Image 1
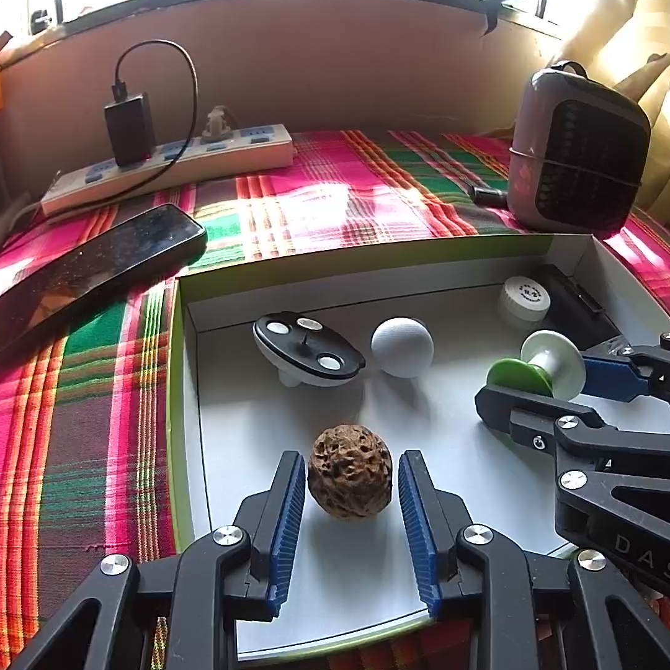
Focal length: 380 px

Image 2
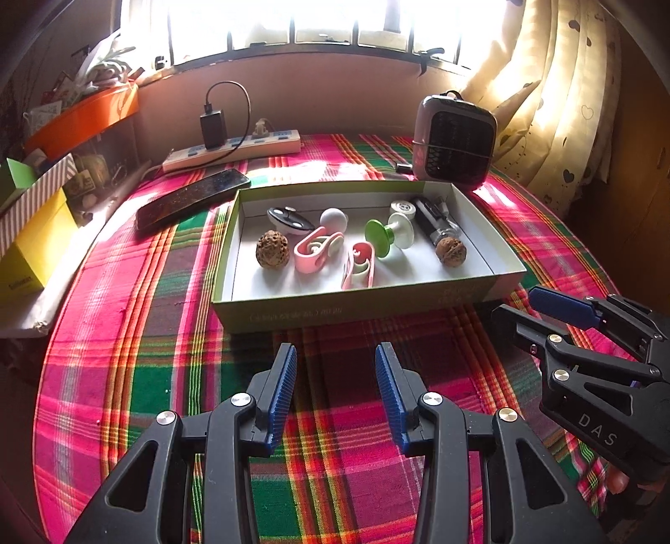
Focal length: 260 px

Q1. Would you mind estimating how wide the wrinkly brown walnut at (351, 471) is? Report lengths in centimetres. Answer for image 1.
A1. 2.5 centimeters

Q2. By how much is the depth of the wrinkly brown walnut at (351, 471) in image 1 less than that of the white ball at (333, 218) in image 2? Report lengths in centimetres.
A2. 11.6 centimeters

